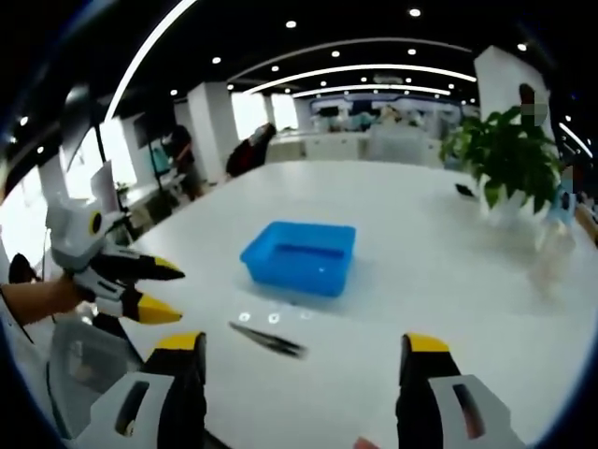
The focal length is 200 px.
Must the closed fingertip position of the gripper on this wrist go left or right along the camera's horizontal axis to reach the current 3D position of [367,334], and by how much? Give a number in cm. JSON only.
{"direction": "right", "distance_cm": 8.0}

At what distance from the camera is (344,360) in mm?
197

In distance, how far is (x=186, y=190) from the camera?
2.279m

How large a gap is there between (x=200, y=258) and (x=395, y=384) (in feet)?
1.457

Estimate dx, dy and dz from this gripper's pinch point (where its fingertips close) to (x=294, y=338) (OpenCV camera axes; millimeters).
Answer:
(-13, 68, 109)

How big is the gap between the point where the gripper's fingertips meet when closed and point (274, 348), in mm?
132

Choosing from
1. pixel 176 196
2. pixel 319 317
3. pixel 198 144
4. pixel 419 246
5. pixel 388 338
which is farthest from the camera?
pixel 198 144

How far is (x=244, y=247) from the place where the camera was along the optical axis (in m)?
0.429

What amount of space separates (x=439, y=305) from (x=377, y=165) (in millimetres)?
829

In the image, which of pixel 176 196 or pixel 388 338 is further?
pixel 176 196

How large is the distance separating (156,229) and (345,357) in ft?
2.563

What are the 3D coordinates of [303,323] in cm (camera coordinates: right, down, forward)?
(0.2, 11.5, 25.2)

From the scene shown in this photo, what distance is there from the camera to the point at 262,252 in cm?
36.3

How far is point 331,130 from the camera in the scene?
4719mm

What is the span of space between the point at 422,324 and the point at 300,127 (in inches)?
233.05

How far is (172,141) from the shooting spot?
1.818 m

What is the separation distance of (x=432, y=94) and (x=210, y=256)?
6.222 meters

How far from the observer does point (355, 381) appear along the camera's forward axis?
17.2 cm

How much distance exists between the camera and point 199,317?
27.4 centimetres

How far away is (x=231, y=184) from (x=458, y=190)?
3.360ft

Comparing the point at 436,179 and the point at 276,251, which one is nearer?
the point at 276,251

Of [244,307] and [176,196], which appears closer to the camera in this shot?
[244,307]

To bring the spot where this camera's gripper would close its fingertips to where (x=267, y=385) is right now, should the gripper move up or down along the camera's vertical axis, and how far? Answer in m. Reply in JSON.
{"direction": "down", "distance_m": 0.108}

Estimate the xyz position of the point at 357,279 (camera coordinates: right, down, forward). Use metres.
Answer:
(0.089, 0.066, 0.306)

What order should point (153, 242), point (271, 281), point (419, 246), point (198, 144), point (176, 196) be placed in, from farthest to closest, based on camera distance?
point (198, 144), point (176, 196), point (153, 242), point (419, 246), point (271, 281)

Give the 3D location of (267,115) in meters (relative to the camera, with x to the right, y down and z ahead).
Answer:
(-0.991, -3.550, 4.877)

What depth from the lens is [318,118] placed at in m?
4.656
